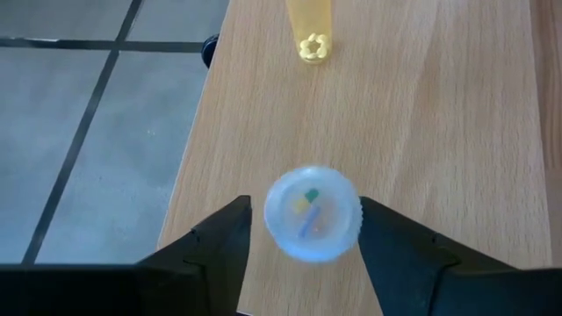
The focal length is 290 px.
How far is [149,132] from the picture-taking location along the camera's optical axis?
141.9 centimetres

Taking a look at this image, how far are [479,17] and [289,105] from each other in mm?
118

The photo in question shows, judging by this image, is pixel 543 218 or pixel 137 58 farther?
pixel 137 58

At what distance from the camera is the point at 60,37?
1.780 meters

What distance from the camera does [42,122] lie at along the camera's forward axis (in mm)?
1601

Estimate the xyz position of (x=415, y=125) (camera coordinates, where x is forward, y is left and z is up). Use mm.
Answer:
(150, -70, 19)

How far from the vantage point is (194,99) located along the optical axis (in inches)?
55.82

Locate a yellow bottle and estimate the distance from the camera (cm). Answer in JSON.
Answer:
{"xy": [310, 26], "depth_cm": 15.2}

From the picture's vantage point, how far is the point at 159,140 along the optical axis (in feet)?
4.575

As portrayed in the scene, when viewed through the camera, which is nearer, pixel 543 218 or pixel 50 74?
pixel 543 218

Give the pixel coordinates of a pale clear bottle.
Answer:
(311, 214)

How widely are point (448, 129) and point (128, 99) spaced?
1.674 m

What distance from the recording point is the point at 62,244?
134.2cm

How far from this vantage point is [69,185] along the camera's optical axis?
4.694ft

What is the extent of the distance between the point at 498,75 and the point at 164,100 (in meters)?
1.521

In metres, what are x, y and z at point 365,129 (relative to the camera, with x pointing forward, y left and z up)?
(0.154, -0.045, 0.017)

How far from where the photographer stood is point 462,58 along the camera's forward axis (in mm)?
155

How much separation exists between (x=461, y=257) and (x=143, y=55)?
183.7 centimetres

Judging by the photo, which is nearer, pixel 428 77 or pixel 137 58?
pixel 428 77
